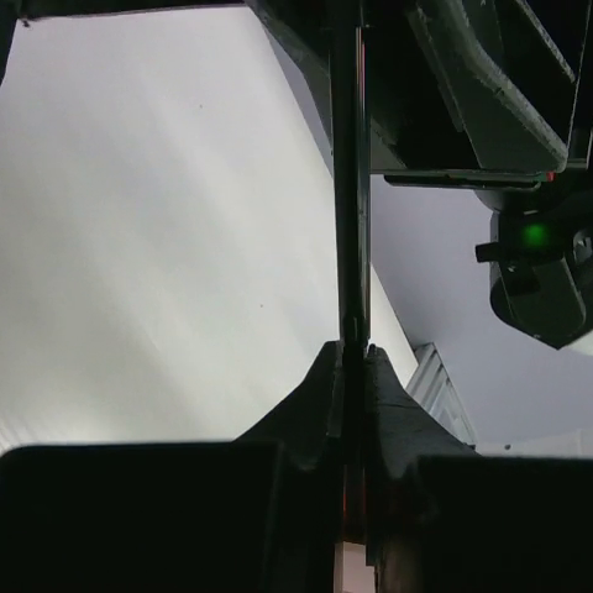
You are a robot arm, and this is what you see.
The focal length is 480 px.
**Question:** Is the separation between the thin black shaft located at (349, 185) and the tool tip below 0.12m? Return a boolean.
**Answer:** True

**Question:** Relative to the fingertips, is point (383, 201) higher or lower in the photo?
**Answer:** Higher

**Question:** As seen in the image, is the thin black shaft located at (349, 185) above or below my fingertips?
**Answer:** Above

